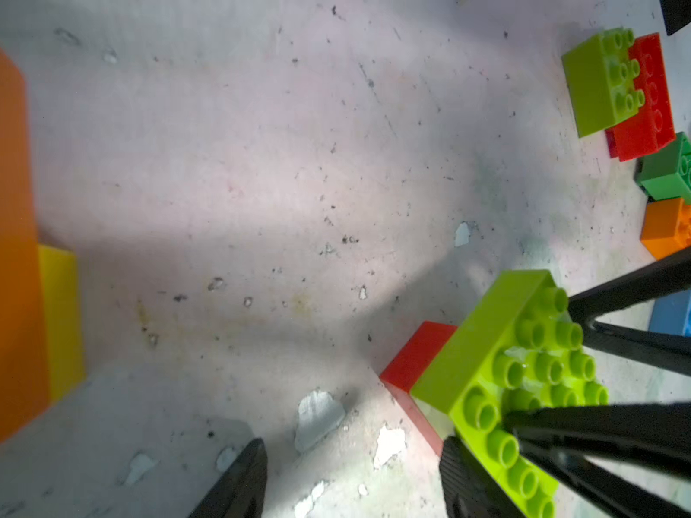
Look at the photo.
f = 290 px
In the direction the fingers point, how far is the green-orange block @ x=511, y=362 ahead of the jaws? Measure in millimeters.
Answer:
5 mm.
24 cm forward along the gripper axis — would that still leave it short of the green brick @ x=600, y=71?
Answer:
No.
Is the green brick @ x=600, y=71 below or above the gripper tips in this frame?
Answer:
Above.
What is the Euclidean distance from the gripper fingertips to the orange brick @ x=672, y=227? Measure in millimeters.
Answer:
263 mm.
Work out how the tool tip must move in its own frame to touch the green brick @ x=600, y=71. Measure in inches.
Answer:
5.3 in right, then 4.3 in up, then 5.0 in forward.
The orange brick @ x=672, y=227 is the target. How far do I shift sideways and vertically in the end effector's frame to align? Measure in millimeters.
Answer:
224 mm right, then 25 mm up.
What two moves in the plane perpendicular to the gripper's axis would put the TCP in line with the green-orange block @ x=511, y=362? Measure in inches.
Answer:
1.9 in right, then 1.1 in up.
